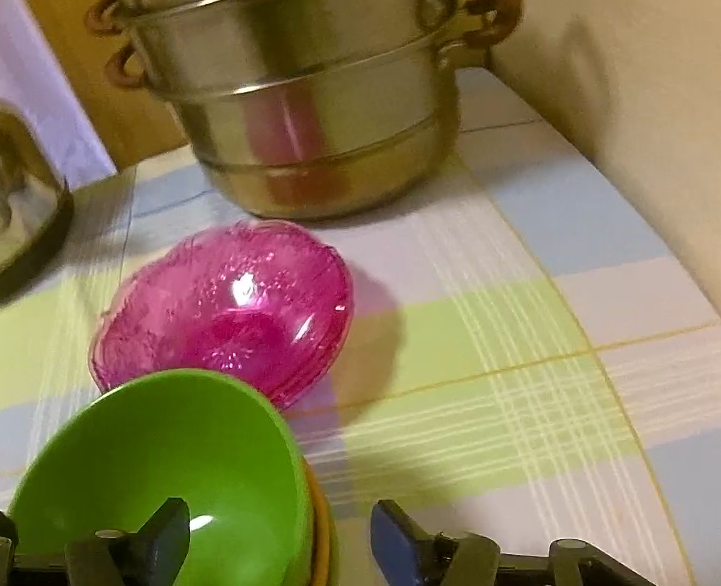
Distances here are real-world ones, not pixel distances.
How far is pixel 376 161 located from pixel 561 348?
19.6 centimetres

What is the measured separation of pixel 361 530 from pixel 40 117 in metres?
1.51

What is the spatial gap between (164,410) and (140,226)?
0.38m

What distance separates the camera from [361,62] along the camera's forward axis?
0.35 metres

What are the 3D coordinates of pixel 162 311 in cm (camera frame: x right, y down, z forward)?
(-15.0, 1.2, 38.5)

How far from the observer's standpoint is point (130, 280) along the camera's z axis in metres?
0.38

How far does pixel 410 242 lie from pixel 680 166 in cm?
23.4

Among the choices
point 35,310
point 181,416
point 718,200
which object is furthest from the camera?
point 35,310

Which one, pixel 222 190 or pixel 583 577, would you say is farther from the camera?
pixel 222 190

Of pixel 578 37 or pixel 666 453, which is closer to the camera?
pixel 666 453

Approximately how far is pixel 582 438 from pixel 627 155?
0.894 feet

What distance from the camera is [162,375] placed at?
19.7 centimetres

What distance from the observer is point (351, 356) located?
360 millimetres

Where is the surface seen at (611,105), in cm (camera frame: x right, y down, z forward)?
(23.0, -17.6, 42.4)

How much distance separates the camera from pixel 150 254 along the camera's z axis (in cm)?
48.7

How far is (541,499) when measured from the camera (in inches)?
10.59

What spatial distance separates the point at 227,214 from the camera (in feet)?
1.65

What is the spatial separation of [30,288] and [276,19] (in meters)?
0.39

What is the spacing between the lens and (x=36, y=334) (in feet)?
1.44

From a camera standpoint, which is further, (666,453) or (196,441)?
(666,453)

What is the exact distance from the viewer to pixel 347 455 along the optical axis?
0.31 m

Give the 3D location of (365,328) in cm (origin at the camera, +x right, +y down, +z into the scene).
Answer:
(0.4, 2.5, 37.4)

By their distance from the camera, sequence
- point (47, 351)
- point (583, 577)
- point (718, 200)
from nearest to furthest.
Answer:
point (583, 577) → point (718, 200) → point (47, 351)
